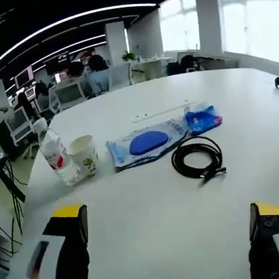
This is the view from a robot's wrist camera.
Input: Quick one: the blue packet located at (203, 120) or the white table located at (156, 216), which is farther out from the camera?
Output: The blue packet
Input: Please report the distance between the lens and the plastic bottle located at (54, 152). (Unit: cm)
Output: 27.5 cm
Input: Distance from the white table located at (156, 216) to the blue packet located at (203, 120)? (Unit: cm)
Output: 32.5 cm
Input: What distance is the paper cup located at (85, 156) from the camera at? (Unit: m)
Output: 0.308 m
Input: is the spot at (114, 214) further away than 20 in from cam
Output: No
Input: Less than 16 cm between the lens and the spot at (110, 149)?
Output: No
